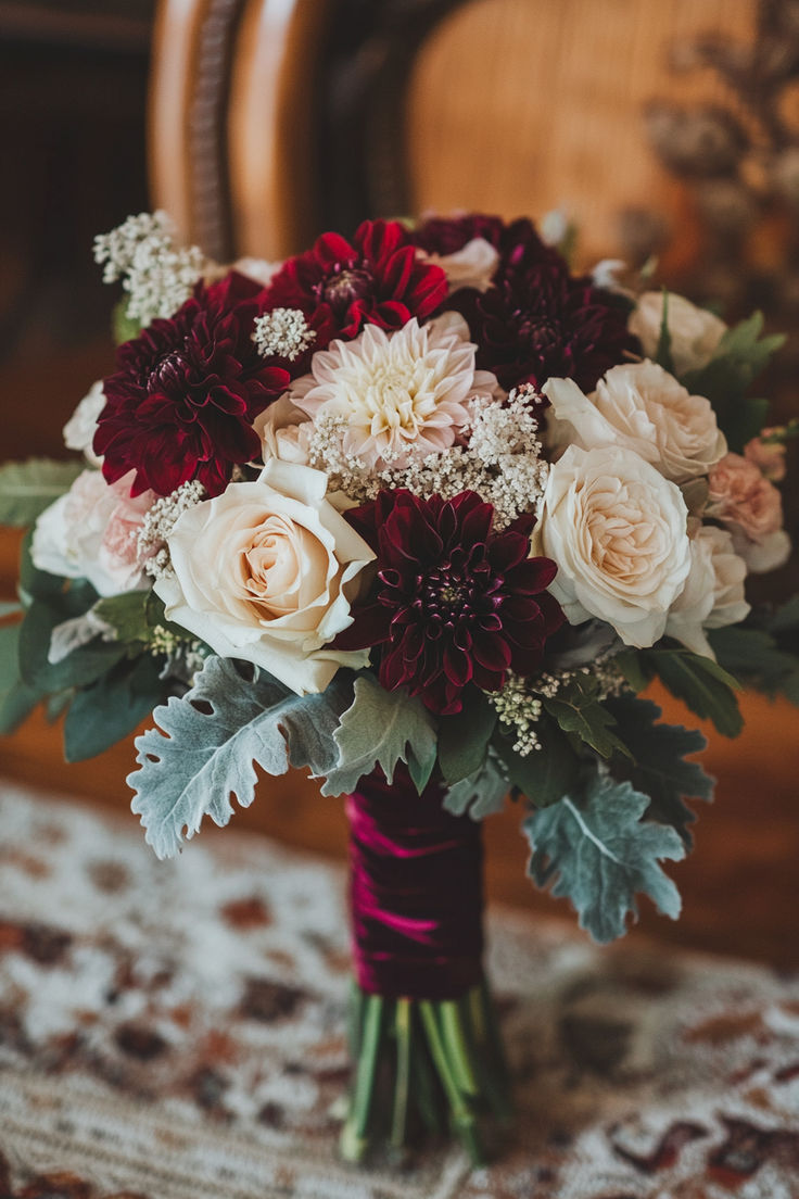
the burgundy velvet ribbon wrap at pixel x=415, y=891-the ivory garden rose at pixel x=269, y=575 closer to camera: ivory garden rose
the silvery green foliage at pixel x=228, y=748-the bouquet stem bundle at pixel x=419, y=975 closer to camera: silvery green foliage
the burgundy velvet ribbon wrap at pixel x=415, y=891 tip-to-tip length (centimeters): 10.3
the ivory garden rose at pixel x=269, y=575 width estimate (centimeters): 7.8
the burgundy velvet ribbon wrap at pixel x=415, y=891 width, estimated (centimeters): 5.7
